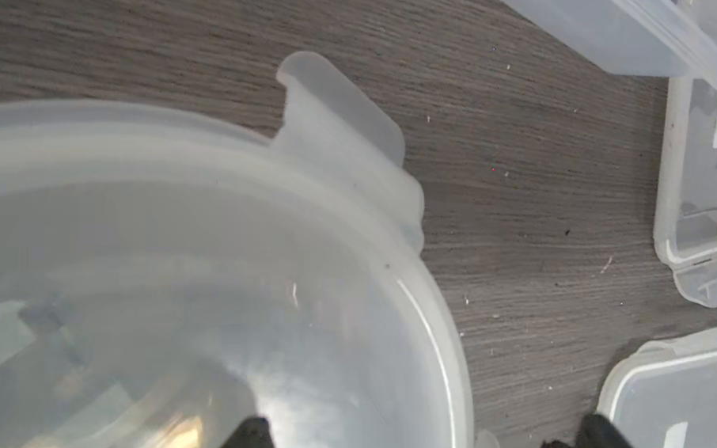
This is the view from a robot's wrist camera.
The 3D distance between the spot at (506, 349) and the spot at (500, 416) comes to 3.2 cm.
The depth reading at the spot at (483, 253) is 24.0 cm.
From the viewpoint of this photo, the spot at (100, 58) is 14.8 cm away.
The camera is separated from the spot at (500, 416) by 26.8 cm.
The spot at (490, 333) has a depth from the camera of 25.3 cm.
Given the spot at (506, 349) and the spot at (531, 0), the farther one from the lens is the spot at (506, 349).
